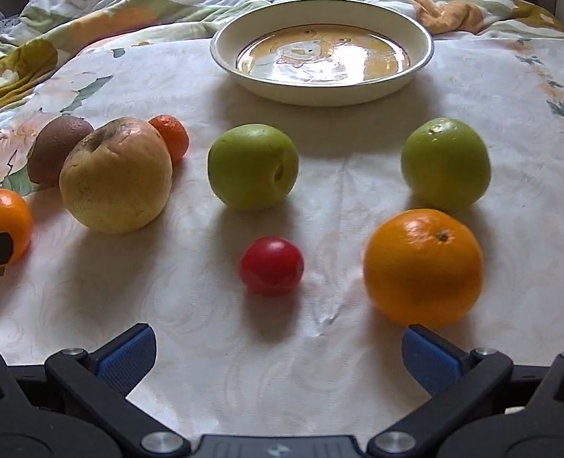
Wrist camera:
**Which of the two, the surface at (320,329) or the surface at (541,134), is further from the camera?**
Of the surface at (320,329) and the surface at (541,134), the one farther from the camera is the surface at (541,134).

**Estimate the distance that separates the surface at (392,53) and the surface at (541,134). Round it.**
Between the surface at (392,53) and the surface at (541,134), the distance is 16 centimeters.

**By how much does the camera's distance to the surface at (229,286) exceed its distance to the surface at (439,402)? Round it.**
With the surface at (439,402) set to zero depth, the surface at (229,286) sits at 14 centimeters.

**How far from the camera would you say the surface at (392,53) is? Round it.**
Measured from the camera, the surface at (392,53) is 34 centimeters away.

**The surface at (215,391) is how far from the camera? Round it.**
From the lens, the surface at (215,391) is about 17 centimeters away.

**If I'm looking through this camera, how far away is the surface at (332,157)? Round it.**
Looking through the camera, the surface at (332,157) is about 26 centimeters away.

